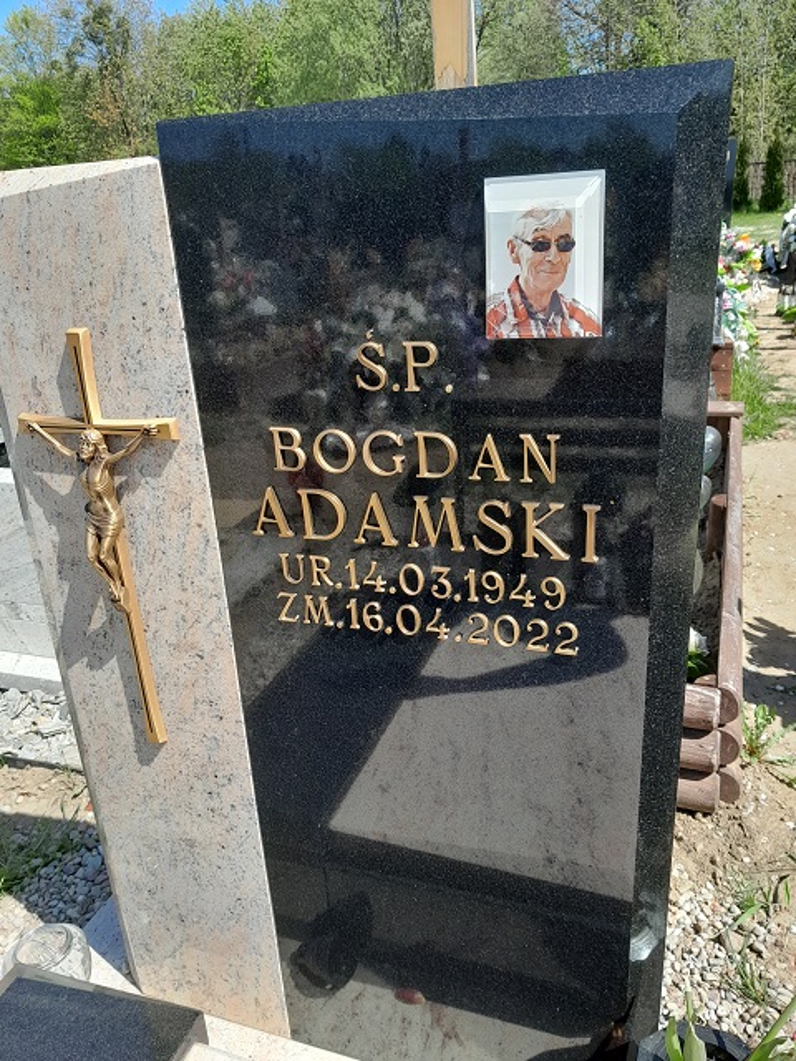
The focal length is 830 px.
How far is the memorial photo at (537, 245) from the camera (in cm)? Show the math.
Endpoints: (543, 174), (543, 338)
Real size ≈ 12.3 cm
Apparent size = 338 − 174 = 164 px
Distance = focal length × real size / apparent size = 830 × 12.3 / 164 = 62.2 cm
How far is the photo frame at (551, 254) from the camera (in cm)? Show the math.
Endpoints: (544, 174), (544, 338)
Real size ≈ 12.3 cm
Apparent size = 338 − 174 = 164 px
Distance = focal length × real size / apparent size = 830 × 12.3 / 164 = 62.2 cm
